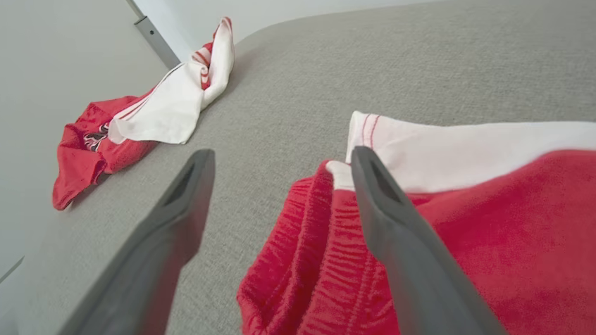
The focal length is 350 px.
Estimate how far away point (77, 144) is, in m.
0.44
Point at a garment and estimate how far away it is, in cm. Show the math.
Pixel: (152, 118)
Edges: (58, 173), (233, 61)
Size in pixels = √((233 − 58)² + (173 − 61)²) = 208 px
Real size ≈ 24.1 cm
Distance from the camera = focal length × real size / size in pixels = 350 × 24.1 / 208 = 40.6 cm
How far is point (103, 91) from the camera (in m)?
0.94
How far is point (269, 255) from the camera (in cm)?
15.3
